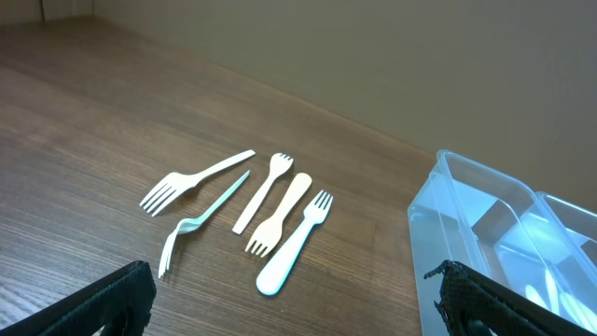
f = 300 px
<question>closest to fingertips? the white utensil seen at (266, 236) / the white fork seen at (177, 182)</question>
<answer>white utensil</answer>
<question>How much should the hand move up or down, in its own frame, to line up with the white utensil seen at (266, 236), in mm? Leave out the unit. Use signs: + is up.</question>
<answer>-126</answer>
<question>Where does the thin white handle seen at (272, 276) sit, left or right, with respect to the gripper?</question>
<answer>left</answer>
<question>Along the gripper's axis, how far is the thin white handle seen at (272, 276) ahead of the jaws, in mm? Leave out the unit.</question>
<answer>134</answer>
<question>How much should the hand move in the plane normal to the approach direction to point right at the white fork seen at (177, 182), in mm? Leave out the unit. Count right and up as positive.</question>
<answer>(-126, -79)</answer>
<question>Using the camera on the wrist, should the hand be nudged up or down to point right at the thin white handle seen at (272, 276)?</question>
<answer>down</answer>
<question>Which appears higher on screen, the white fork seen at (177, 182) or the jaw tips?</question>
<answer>the white fork seen at (177, 182)</answer>
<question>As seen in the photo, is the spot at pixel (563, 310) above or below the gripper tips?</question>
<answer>below</answer>
